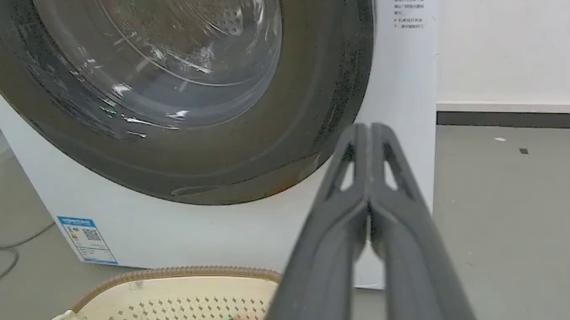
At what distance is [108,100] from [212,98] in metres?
0.131

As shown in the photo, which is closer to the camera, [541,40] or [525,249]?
[525,249]

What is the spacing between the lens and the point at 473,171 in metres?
0.861

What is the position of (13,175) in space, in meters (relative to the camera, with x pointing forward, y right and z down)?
(1.182, -0.679, 0.034)

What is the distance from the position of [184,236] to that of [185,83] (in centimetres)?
25.2

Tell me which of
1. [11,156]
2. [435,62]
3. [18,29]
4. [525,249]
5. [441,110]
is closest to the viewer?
[435,62]

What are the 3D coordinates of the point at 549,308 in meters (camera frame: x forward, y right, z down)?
(0.591, 0.396, 0.229)

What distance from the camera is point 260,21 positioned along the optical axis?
1.572 ft

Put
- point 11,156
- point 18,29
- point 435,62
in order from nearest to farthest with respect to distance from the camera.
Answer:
point 435,62 → point 18,29 → point 11,156

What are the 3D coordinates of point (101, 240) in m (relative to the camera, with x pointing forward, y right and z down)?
(0.760, -0.295, 0.129)

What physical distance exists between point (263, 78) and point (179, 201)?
0.202 m

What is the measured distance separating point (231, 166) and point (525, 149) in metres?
0.712

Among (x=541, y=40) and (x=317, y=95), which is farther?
(x=541, y=40)

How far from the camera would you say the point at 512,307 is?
605 mm

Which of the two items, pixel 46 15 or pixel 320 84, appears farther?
pixel 46 15

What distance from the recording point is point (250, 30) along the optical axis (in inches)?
19.34

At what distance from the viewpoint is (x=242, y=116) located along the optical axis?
1.685 feet

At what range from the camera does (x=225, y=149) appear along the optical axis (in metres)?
0.524

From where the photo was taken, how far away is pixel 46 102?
56.3 centimetres

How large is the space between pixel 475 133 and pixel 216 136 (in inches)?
27.42

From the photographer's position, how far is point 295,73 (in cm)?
43.1

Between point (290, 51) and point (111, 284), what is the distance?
0.393 m

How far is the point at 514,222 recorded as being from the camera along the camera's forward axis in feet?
2.392
